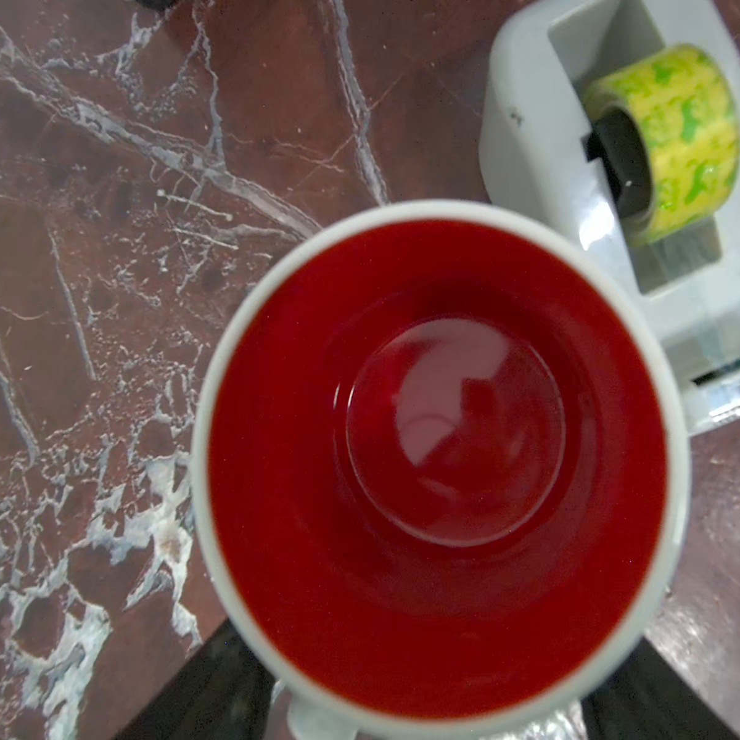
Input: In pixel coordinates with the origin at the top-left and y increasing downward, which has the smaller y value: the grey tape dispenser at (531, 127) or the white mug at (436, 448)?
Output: the grey tape dispenser
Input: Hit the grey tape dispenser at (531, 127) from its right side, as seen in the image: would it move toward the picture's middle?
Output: yes
